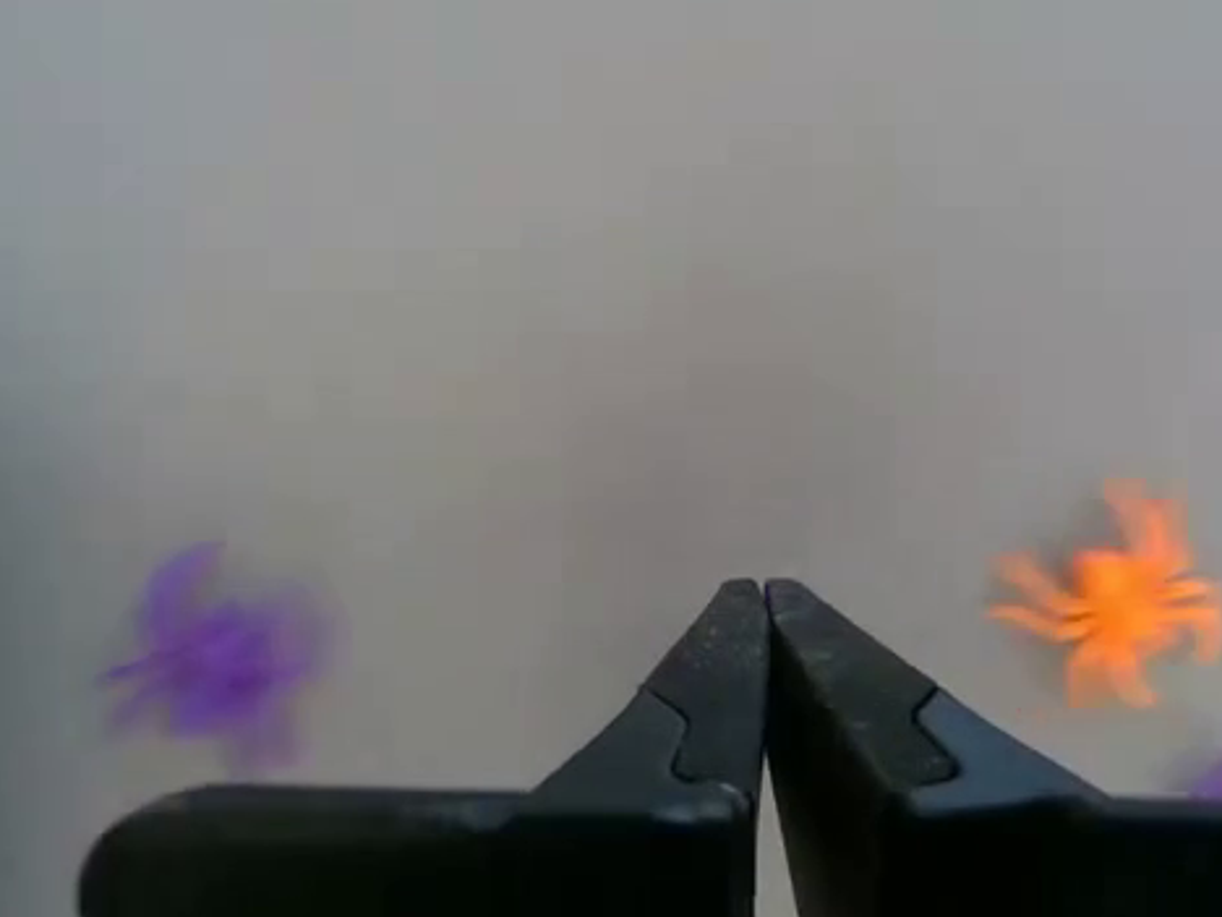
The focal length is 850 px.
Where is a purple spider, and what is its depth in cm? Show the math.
Pixel: (215, 659)
Endpoints: (137, 623), (302, 689)
Size in pixels = √((302 - 137)² + (689 - 623)²) = 178 px
Physical size ≈ 2.4 cm
Depth = focal length · physical size / size in pixels = 850 · 2.4 / 178 = 11.5 cm
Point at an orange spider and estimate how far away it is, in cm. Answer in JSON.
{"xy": [1116, 604], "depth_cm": 11.9}
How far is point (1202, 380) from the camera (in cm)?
11.6
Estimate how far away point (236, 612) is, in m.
0.115
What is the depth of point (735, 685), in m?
0.075
